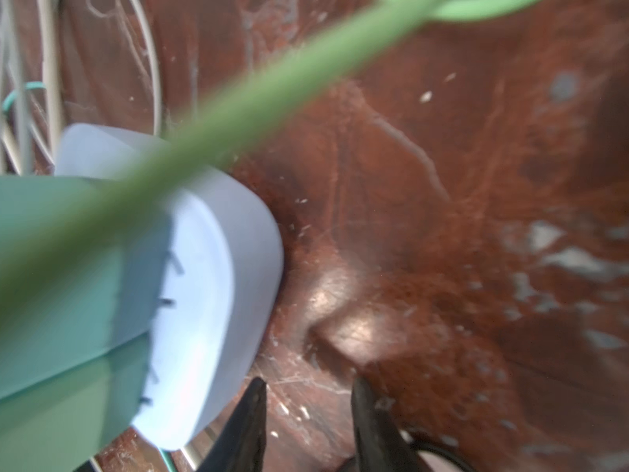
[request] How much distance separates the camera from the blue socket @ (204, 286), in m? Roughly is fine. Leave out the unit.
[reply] 0.07
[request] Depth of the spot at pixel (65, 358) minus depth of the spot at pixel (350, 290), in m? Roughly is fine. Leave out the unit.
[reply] -0.03
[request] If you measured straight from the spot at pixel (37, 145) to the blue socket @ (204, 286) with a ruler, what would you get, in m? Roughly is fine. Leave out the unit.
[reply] 0.23
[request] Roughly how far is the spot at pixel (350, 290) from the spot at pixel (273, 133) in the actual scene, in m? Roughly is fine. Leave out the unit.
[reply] 0.06
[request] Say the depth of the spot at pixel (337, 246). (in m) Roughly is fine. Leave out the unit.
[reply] 0.09
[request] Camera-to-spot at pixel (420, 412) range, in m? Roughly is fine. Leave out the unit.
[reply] 0.09
